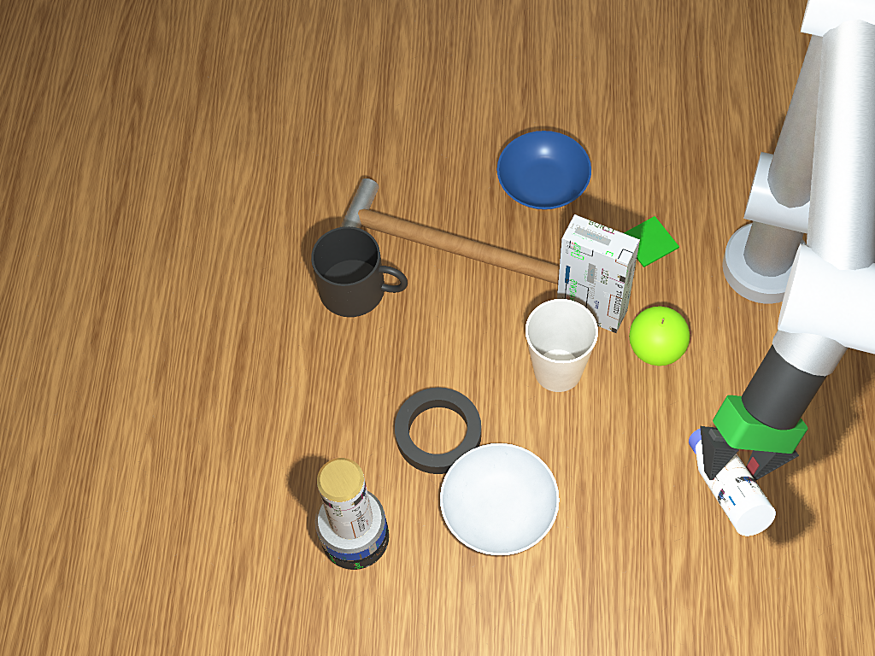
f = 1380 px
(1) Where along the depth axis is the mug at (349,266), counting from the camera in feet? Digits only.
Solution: 6
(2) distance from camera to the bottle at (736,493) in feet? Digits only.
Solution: 5
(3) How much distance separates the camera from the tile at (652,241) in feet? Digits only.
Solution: 6
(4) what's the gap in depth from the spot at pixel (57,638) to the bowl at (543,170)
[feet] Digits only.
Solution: 1
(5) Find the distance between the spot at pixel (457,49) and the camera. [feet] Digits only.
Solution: 7
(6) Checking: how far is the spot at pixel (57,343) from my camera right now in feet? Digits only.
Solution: 6
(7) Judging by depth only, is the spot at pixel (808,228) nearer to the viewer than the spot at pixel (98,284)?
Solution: Yes.
